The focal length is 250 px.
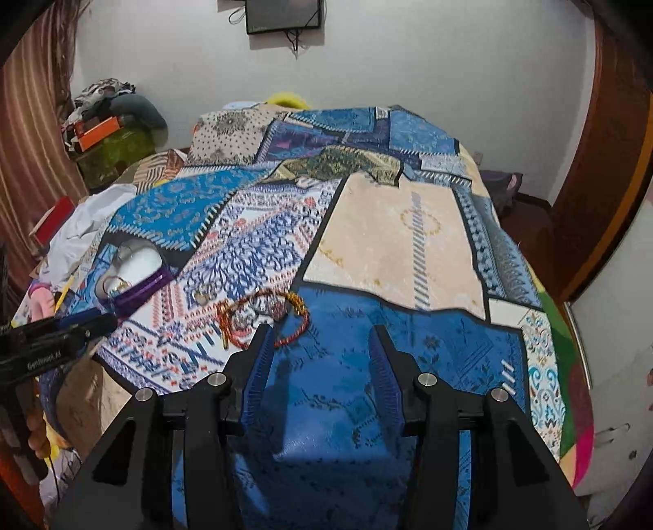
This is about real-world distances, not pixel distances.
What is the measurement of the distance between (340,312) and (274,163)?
1.327ft

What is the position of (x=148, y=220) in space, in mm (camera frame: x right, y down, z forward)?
(-258, -75, 316)

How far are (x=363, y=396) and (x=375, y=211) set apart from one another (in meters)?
0.22

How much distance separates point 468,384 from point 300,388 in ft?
0.36

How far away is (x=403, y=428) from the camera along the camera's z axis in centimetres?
6.1

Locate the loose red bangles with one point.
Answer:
[266,316]

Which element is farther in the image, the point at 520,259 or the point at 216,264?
the point at 520,259

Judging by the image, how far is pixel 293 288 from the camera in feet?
0.64

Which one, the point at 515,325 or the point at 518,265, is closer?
the point at 515,325

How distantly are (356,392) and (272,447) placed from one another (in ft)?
0.17

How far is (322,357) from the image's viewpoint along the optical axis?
147 millimetres

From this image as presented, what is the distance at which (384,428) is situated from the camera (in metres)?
0.11

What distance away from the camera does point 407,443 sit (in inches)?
3.91

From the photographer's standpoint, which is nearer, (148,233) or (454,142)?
(148,233)

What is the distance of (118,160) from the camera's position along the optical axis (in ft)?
3.52

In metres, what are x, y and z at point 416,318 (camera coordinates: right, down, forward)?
(0.074, 0.036, 0.176)

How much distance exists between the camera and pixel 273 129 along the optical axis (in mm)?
594

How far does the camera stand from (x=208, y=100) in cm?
120.3
